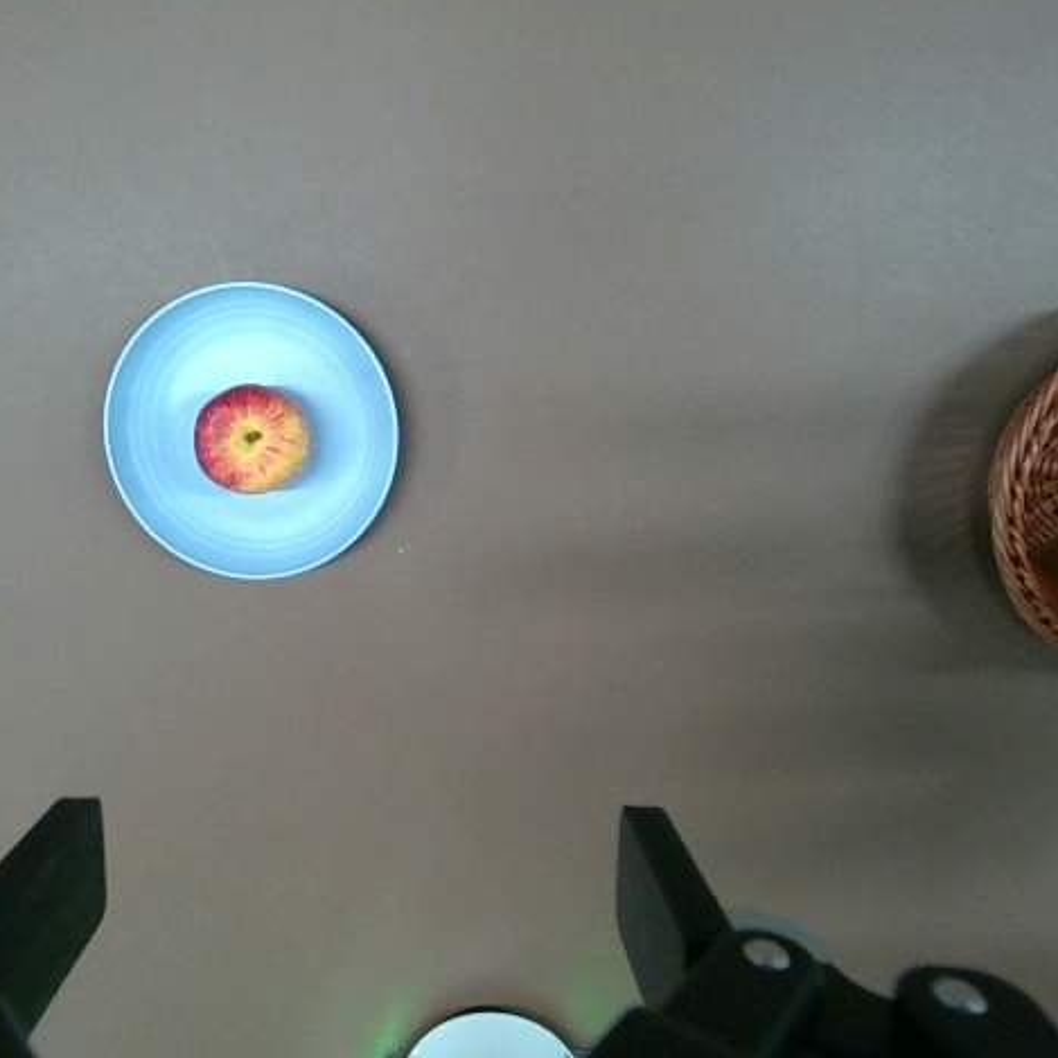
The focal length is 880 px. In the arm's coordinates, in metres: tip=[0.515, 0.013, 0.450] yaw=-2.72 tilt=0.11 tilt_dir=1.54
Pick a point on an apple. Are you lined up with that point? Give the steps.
Apple: at (253, 431)
Where the gripper would land: (434, 495)
Error right in the picture ≈ -0.109 m
Error up in the picture ≈ 0.050 m
Picture right, in the arm's axes = (cos(yaw), sin(yaw)) = (cos(-2.72), sin(-2.72)) = (-0.912, -0.409)
Picture up, in the arm's axes = (-sin(yaw), cos(yaw)) = (0.409, -0.912)
Move = error right * picture right + error up * picture up = -0.109 * (-0.912, -0.409) + 0.050 * (0.409, -0.912) = (0.120, -0.001) m
New position = tip + move = (0.515, 0.013) + (0.120, -0.001) = (0.635, 0.012) m
Length of the move = sqrt(0.120^2 + (-0.001)^2) = 0.120 m
Lined up (within 0.02 m)? 0.120 >= 0.02, so no
